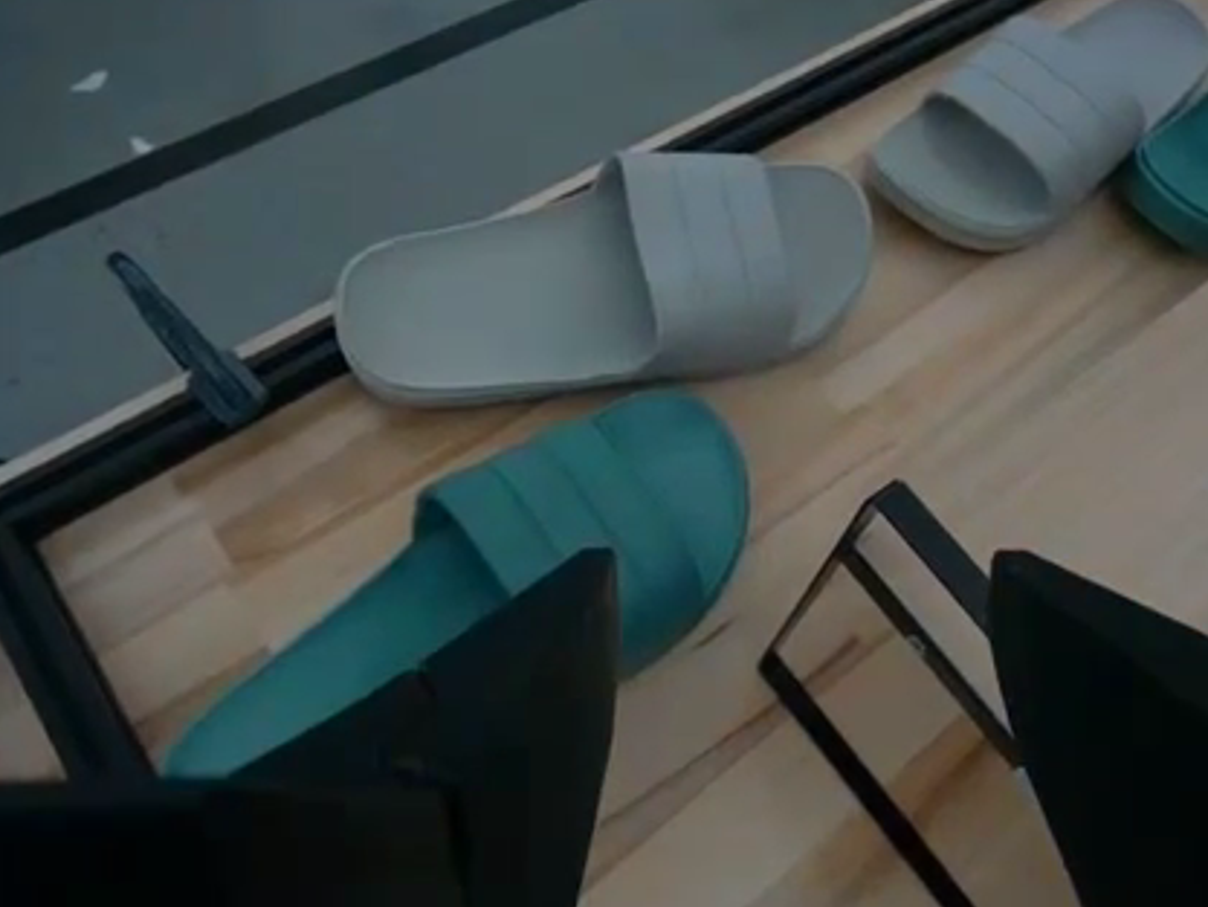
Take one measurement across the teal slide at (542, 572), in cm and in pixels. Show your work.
Physical span: about 24.3 cm
Edges: (180, 740), (746, 479)
Span in the image = sqrt((746 - 180)^2 + (740 - 479)^2) = 623 px
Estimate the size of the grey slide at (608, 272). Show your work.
Physical span: about 25.6 cm
Edges: (337, 305), (869, 241)
Span in the image = sqrt((869 - 337)^2 + (305 - 241)^2) = 536 px
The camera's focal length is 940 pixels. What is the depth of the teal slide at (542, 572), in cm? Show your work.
Depth = focal length * physical span / span in the image = 940 * 24.3 / 623 = 36.7 cm
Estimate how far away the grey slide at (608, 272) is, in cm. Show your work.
Depth = focal length * physical span / span in the image = 940 * 25.6 / 536 = 44.9 cm
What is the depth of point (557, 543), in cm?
35.9
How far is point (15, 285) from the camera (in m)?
1.44
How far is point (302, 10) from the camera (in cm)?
175.7
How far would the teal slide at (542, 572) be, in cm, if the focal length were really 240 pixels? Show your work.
Depth = focal length * physical span / span in the image = 240 * 24.3 / 623 = 9.4 cm
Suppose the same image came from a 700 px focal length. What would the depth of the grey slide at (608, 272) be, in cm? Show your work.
Depth = focal length * physical span / span in the image = 700 * 25.6 / 536 = 33.4 cm
